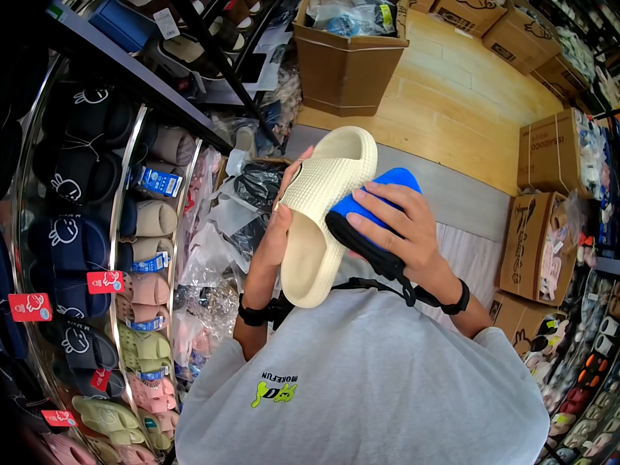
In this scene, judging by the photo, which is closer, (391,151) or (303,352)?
(303,352)

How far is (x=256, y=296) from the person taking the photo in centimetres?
37.0

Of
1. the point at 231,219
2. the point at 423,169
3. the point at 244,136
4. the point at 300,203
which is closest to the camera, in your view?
the point at 300,203

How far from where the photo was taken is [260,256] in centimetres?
33.8

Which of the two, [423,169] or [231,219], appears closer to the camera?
[231,219]

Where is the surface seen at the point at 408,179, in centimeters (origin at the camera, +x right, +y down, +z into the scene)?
(12.9, -7.1, 29.0)

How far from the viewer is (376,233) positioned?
23.4cm

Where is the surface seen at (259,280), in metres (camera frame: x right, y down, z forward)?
(-0.079, 0.074, 0.357)

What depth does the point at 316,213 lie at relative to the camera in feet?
0.815

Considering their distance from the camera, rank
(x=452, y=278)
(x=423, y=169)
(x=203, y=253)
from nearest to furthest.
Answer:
(x=452, y=278) < (x=203, y=253) < (x=423, y=169)

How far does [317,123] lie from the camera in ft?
4.885

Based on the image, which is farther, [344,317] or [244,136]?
[244,136]

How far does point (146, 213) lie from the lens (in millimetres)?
543

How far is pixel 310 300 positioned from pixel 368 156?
7.50 inches

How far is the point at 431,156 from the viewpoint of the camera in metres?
1.487

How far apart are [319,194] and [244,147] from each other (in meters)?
0.920

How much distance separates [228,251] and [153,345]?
1.376ft

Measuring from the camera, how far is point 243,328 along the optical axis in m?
0.392

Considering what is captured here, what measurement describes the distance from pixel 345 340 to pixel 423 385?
0.118m

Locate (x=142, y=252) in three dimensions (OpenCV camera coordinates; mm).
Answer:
(-467, 55, 539)

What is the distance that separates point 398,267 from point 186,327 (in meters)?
0.815

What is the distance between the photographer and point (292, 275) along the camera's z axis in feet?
1.074

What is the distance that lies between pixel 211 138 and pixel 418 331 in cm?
70.9
